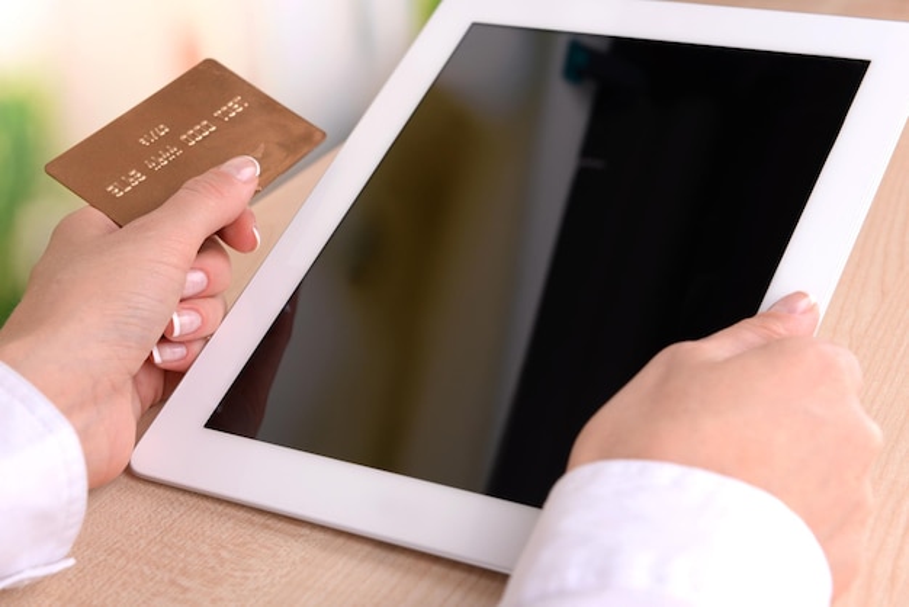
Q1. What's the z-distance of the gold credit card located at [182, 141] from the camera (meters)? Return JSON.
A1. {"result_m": 0.611}

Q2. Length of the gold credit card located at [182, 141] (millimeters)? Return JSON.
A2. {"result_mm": 90}

